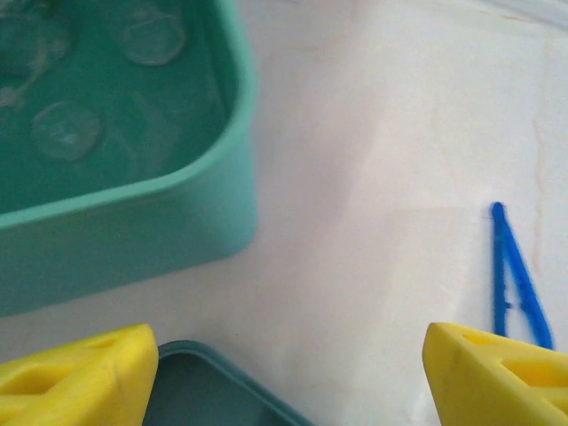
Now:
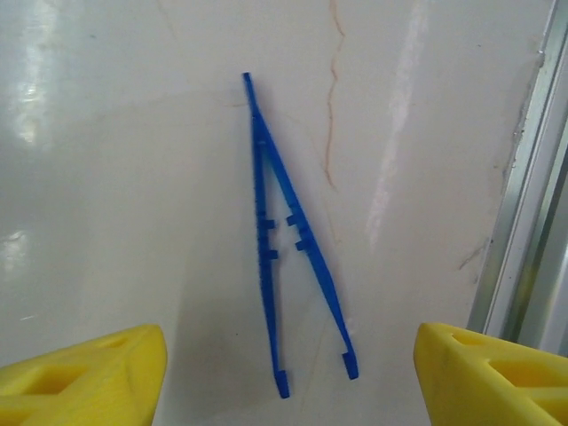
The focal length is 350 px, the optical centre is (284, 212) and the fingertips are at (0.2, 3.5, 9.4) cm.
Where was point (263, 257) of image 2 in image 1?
[498, 310]
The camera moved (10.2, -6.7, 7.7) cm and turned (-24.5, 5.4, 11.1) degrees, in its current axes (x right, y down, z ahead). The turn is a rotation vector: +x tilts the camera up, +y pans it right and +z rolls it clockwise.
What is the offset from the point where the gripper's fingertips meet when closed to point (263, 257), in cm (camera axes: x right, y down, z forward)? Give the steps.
Match in image 1: (498, 310)
Lens distortion: small
With the camera's turn undone = (498, 310) rotated by (24.5, -5.4, -11.1) degrees = (454, 119)
Disparity in x = 454 - 263 = 191 px
Pixels from centre = 454 - 284 = 170 px
Depth = (focal length · move right - pixels from centre · move ahead) / disparity = (350 · 10.2 - 170 · 7.7) / 191 = (3570 - 1309) / 191 = 2261 / 191 = 11.8 cm
Right of the camera = (x - centre x) · depth / focal length = (263 - 284) · 11.8 / 350 = -0.7 cm
Down from the camera = (y - centre y) · depth / focal length = (257 - 212) · 11.8 / 350 = 1.5 cm
From the fingertips = (right, down, depth) - fingertips = (-0.7, 1.5, 11.8) - (0.2, 3.5, 9.4) = (-0.9, -2.0, 2.4) cm
Would the fingertips close on that exact spot? no
